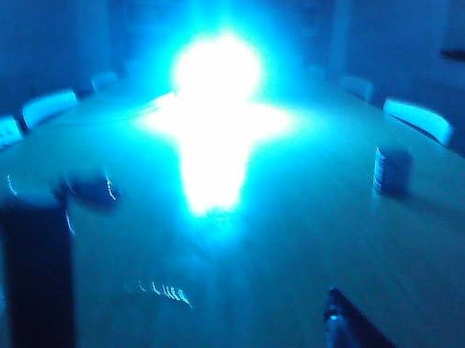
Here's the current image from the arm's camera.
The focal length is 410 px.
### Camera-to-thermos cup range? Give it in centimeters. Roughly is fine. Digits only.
39

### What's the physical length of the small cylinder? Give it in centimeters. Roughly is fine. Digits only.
10

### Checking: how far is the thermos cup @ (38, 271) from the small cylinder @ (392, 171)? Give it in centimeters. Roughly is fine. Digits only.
75

